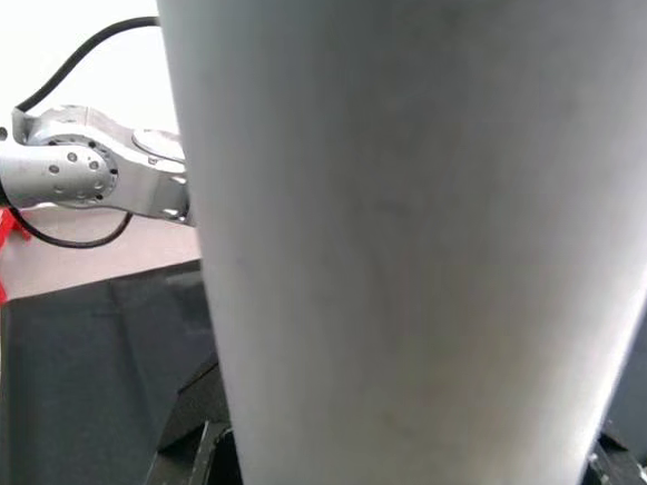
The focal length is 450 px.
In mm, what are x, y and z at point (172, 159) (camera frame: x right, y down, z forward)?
(-92, -51, 276)

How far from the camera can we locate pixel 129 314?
1.583 feet

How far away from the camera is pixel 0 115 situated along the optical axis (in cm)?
26.0

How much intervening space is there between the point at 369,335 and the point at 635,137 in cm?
3.1

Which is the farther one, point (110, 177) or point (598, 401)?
point (110, 177)

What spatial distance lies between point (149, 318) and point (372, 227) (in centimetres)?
48.4

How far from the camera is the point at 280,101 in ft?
0.14

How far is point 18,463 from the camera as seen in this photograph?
1.199 feet

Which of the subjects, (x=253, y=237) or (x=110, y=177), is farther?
(x=110, y=177)

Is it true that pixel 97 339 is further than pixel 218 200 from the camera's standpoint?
Yes

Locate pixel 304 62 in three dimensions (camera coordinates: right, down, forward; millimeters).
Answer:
(-2, -16, 40)

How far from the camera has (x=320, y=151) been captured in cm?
4.2

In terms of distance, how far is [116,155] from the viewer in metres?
0.26

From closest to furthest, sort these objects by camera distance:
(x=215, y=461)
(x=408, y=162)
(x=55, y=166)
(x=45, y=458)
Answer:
1. (x=408, y=162)
2. (x=215, y=461)
3. (x=55, y=166)
4. (x=45, y=458)

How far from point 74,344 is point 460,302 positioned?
49.0 cm

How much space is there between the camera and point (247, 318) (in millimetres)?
55

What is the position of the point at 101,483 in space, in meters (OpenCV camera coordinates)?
(-0.173, 0.189, 0.354)

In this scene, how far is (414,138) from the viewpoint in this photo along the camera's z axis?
0.131ft

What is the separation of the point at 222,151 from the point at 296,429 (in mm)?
35

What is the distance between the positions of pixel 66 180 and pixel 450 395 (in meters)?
0.28

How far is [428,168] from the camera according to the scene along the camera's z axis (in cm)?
4.1

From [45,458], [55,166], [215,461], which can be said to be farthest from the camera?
[45,458]

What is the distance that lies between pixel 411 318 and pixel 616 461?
4.3 centimetres
